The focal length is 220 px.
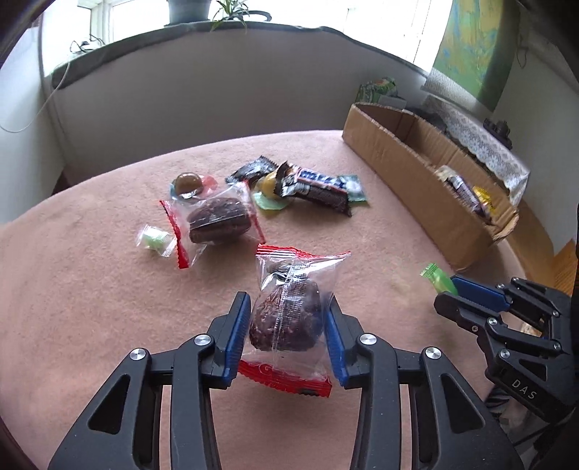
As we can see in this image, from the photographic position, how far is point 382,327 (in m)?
0.15

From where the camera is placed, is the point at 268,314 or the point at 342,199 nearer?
the point at 268,314

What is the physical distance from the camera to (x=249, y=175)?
0.711 feet

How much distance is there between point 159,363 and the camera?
0.210 feet

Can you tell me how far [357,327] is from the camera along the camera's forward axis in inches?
3.39

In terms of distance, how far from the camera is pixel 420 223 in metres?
0.22

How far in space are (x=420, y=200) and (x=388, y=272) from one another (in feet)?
0.32

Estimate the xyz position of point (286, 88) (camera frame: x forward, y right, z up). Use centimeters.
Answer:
(62.8, 0.3, 51.4)

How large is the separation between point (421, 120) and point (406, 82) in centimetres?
78.2

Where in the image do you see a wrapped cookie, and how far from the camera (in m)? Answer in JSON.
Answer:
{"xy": [285, 318], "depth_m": 0.092}

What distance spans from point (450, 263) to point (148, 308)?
11.07 inches

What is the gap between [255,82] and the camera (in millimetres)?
570

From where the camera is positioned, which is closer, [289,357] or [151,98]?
[289,357]

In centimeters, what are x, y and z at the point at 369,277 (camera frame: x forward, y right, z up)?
(17.4, 6.9, -3.0)

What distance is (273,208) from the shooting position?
0.666ft

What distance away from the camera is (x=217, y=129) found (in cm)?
65.1

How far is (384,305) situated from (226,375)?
135mm

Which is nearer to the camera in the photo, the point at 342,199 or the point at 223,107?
the point at 342,199
